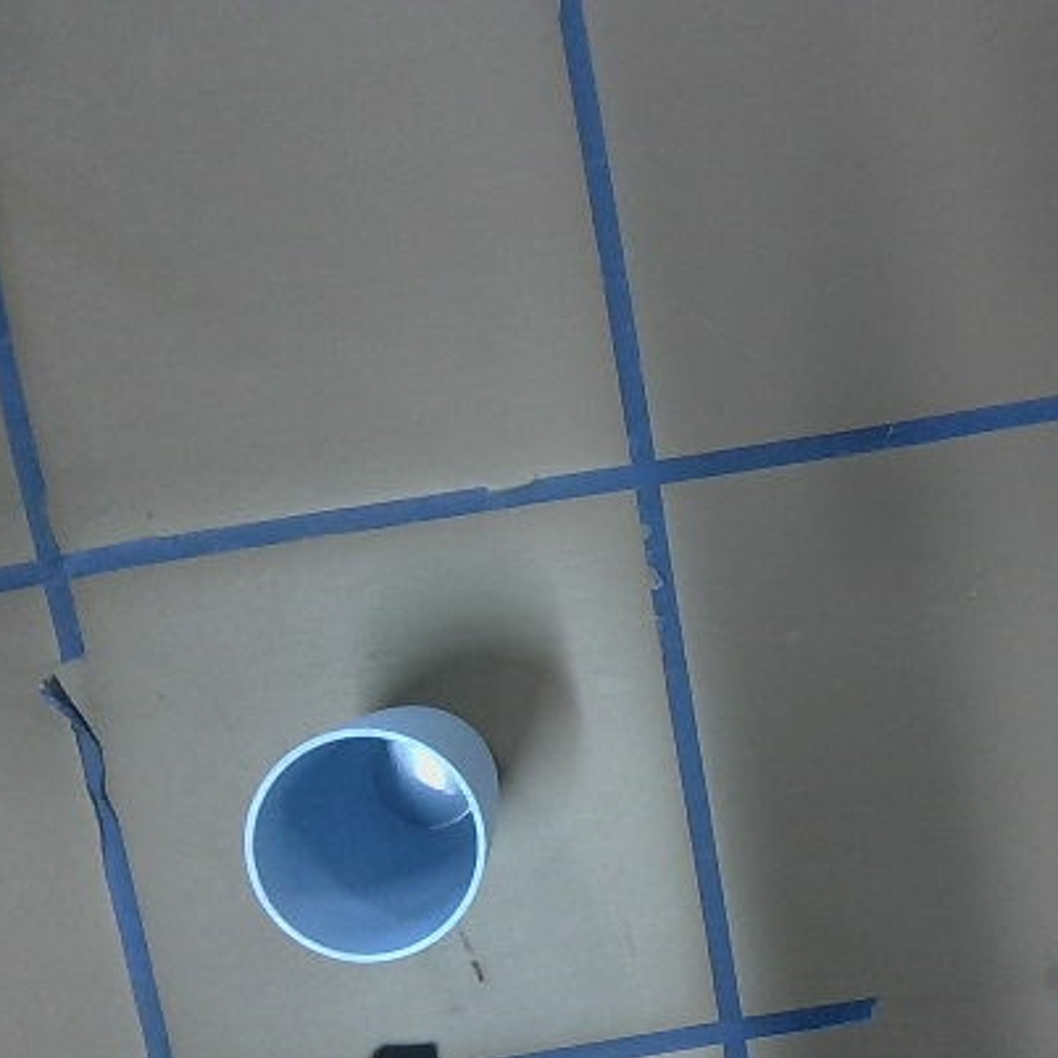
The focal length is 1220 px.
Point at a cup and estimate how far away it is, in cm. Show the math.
Location: (367, 843)
Edge pixels: (371, 714), (371, 961)
Size in pixels = 961 - 714 = 247 px
Actual size ≈ 8.9 cm
Depth = focal length · actual size / size in pixels = 1220 · 8.9 / 247 = 44.0 cm
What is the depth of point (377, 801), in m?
0.505
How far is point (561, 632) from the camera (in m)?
0.500
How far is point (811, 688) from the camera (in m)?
0.506
